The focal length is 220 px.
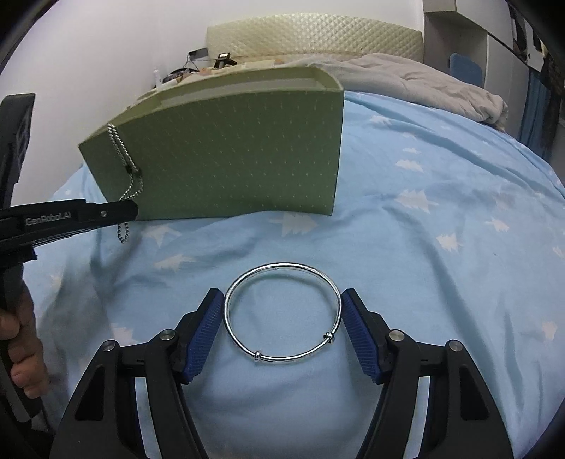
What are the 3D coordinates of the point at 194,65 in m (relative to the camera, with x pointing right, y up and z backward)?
(-0.710, 1.401, -1.271)

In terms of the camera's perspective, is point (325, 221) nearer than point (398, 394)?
No

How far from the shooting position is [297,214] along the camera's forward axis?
174 mm

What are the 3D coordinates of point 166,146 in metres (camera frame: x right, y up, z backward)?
(-0.087, 0.068, -0.138)

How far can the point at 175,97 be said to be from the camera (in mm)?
244

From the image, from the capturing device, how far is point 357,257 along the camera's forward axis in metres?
0.15

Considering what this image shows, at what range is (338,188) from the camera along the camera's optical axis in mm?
202

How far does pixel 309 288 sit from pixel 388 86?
682 mm

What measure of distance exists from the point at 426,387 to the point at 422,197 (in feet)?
0.57

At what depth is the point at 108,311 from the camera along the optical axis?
0.12m

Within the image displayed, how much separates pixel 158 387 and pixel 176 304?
87mm

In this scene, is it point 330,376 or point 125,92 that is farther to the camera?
point 125,92

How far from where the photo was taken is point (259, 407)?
82mm

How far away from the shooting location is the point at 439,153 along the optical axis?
0.833 ft

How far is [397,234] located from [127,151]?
0.23 metres

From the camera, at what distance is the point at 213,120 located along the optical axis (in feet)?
0.41

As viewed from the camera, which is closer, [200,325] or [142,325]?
[200,325]
